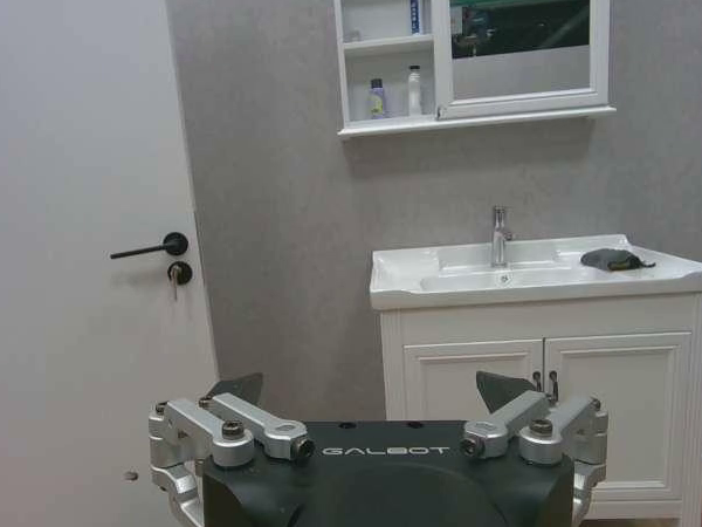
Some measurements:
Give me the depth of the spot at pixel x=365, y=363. About 159.8 centimeters.
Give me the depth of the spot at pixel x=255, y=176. About 151.6 centimeters.
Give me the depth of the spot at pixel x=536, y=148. About 144.5 centimeters.
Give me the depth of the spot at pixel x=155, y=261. About 97.8 centimeters.
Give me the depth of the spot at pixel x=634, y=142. About 142.4 centimeters.
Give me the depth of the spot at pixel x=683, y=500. About 114.8 centimeters.
